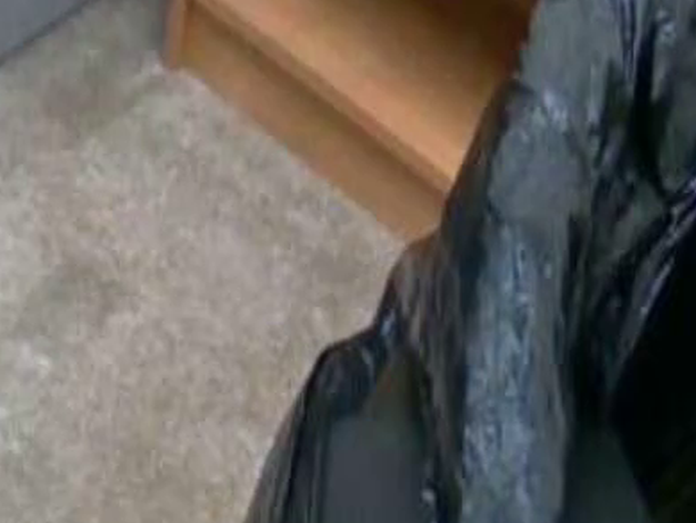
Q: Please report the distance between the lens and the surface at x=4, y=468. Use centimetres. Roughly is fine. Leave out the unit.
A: 48
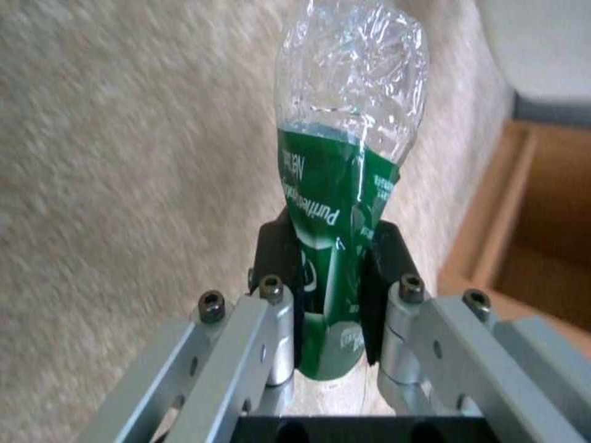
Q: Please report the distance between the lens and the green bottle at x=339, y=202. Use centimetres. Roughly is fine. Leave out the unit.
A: 10
